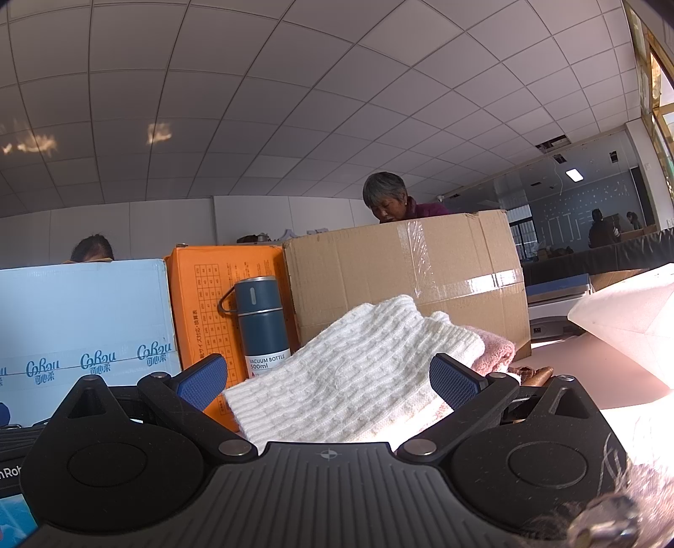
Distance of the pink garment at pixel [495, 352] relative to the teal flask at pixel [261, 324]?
0.3 m.
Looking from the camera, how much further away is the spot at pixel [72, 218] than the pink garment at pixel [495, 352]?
2.7 m.
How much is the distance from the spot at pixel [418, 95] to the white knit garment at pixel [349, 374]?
3.0 m.
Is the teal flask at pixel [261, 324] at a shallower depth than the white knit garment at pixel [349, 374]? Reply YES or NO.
NO.
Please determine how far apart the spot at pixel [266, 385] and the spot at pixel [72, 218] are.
4.2 m.
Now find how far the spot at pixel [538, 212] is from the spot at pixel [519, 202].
0.5 m.
